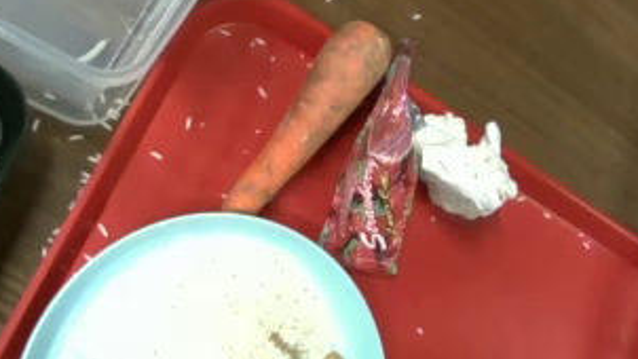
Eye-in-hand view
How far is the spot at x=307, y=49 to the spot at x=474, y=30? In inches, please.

About 5.0 inches.

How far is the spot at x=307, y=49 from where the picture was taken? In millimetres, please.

About 391 millimetres.

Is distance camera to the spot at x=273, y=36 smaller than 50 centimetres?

Yep.

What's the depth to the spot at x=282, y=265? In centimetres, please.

About 36.2 centimetres.

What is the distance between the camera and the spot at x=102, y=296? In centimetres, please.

About 32.6 centimetres.

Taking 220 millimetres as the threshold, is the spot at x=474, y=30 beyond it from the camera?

Yep.

